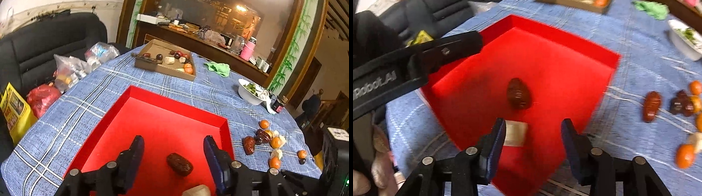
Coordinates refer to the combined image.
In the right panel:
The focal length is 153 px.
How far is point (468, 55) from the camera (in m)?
0.104
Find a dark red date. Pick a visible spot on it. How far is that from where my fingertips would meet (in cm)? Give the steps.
Where the fingertips would meet: at (533, 124), depth ≈ 12.9 cm
Dark red date: at (519, 93), depth ≈ 17.7 cm
Ahead = object depth − fingertip depth = 17.7 − 12.9 = 4.8 cm
Right of the fingertips ≈ -1.7 cm
Down from the fingertips ≈ -2.3 cm
Distance = √(ahead² + right² + down²) = √(4.8² + (-1.7)² + (-2.3)²) = 5.6 cm
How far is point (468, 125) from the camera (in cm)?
17.6
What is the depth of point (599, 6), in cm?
34.5
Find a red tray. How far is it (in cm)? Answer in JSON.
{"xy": [559, 50], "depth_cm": 25.9}
